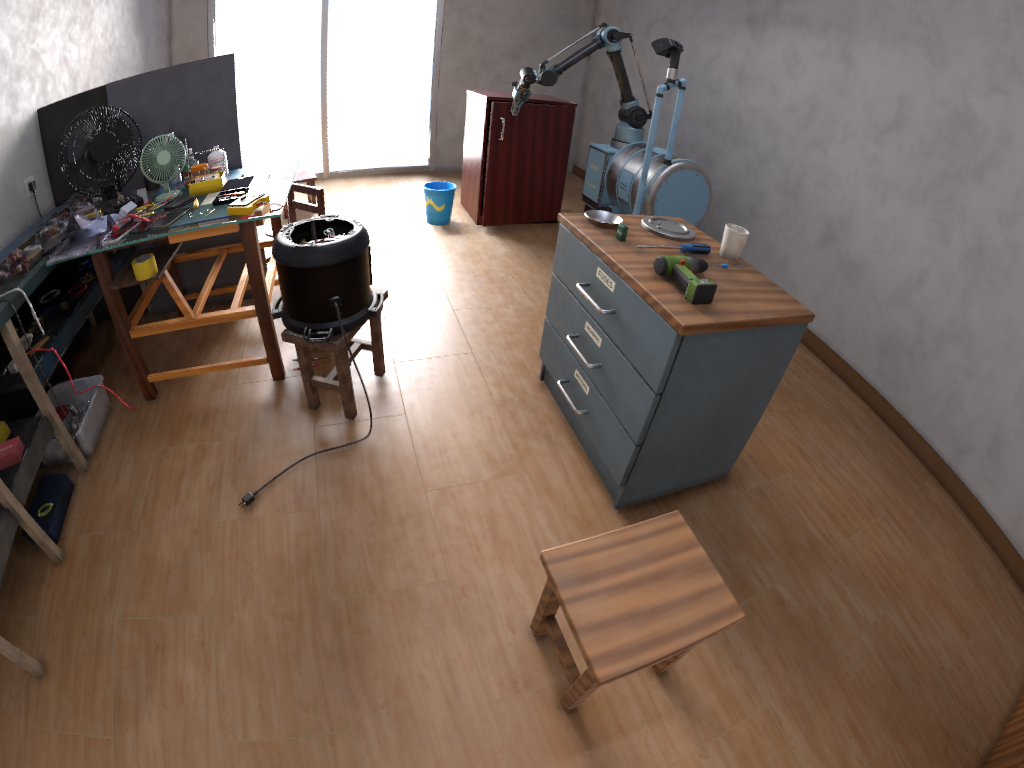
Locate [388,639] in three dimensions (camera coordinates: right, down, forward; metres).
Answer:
(-0.276, 0.572, 0.924)

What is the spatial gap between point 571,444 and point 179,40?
4.038 metres

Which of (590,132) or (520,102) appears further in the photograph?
(590,132)

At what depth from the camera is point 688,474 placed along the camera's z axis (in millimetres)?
1296

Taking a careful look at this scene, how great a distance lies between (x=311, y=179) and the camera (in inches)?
106.00

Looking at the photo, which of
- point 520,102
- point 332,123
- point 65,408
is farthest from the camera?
point 332,123

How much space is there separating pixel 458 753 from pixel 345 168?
160.86 inches

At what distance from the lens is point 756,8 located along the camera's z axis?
180.3cm

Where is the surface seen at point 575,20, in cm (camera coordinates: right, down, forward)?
(55.5, -317.5, 323.9)

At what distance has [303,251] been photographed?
3.546ft

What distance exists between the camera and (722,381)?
3.454 feet

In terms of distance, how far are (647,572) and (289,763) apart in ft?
2.694

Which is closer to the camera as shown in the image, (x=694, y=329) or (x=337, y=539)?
(x=694, y=329)

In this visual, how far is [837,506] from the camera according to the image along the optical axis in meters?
1.318

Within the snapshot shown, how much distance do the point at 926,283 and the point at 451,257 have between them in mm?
2318

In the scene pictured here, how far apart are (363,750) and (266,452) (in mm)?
903

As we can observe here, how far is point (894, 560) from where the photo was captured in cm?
113.6

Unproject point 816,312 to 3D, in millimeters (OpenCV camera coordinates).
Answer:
(1552, -364, 2039)

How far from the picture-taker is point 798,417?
1673 millimetres

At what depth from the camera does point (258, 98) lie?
115.43 inches

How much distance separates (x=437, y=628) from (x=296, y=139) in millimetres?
3838

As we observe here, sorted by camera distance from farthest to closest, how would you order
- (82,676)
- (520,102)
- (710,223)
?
(710,223) > (520,102) > (82,676)
